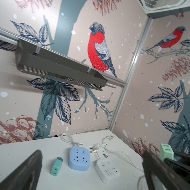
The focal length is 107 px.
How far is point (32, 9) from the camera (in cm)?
42.0
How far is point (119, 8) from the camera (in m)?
0.69
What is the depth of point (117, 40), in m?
0.76
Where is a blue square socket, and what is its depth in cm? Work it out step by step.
Position in the image: (79, 157)
Edges: (68, 156), (90, 160)
Apparent size = sqrt((90 - 68)^2 + (160 - 156)^2) = 22 px
Actual size: about 10.2 cm
Distance = focal length * actual size / apparent size = 107 * 10.2 / 22 = 49.6 cm
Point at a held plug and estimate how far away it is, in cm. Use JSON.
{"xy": [166, 151], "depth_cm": 30.0}
